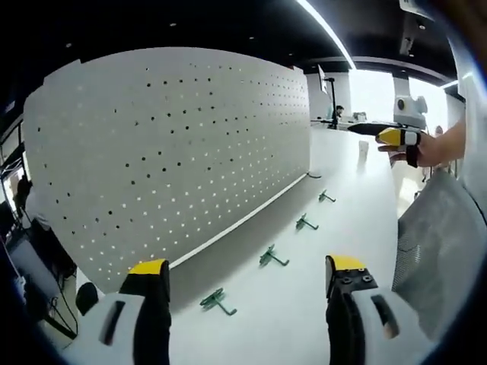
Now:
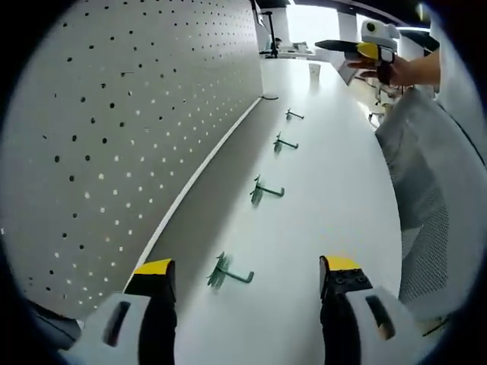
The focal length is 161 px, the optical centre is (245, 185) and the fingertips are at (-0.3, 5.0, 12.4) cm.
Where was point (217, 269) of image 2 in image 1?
[212, 297]
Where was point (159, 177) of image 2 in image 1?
[199, 222]
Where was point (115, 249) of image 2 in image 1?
[148, 253]
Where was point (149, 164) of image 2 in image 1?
[194, 211]
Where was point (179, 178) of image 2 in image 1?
[213, 228]
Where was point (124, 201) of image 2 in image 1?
[168, 228]
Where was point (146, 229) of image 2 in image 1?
[176, 252]
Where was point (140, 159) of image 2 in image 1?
[189, 205]
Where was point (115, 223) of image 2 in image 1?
[156, 239]
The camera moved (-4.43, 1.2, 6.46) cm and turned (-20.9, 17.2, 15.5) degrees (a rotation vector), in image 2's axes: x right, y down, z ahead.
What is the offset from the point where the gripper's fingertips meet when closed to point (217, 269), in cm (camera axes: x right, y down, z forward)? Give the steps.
Same point in image 1: (212, 297)
Lens distortion: too large to triangulate
Depth ≈ 15.9 cm
Right of the camera ≈ -3.2 cm
Down from the camera ≈ 9.3 cm
Offset = (right, down, depth) - fingertips = (-3.2, 9.3, 15.9) - (-0.3, 5.0, 12.4) = (-2.9, 4.3, 3.5) cm
Is that point where the fingertips would close? no
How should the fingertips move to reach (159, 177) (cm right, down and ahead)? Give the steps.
Same point in image 1: (199, 222)
Lens distortion: too large to triangulate
Depth ≈ 19.7 cm
Right of the camera ≈ -11.8 cm
Down from the camera ≈ -1.1 cm
Offset = (right, down, depth) - fingertips = (-11.8, -1.1, 19.7) - (-0.3, 5.0, 12.4) = (-11.5, -6.1, 7.3) cm
Is that point where the fingertips would close? no
